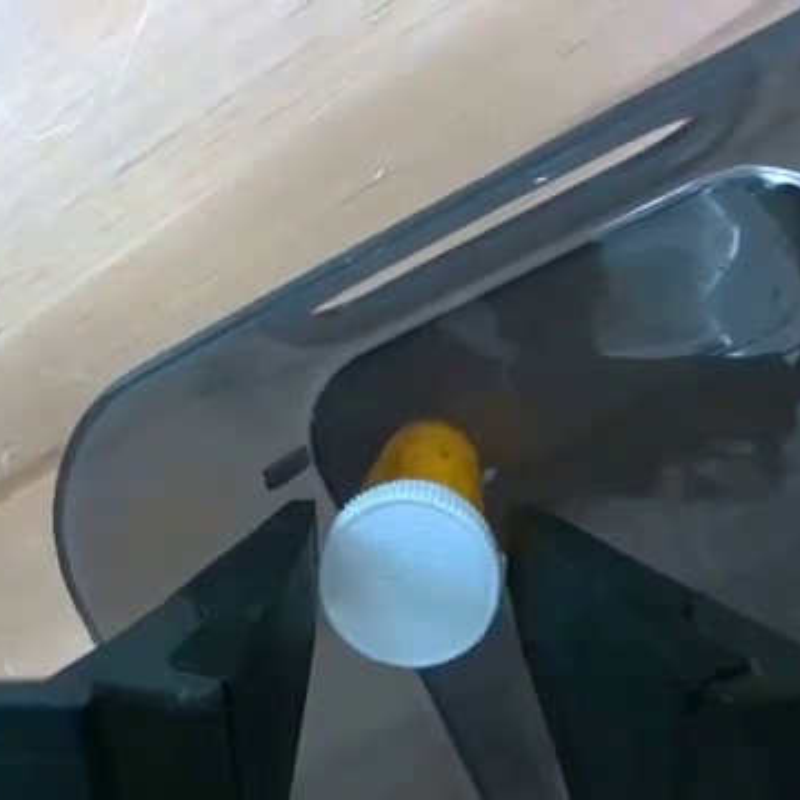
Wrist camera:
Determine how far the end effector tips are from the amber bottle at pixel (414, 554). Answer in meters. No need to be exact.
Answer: 0.01
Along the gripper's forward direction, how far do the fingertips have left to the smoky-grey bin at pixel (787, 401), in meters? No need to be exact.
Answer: 0.04
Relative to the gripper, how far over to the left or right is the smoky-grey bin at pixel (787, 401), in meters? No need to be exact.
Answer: right by 0.08
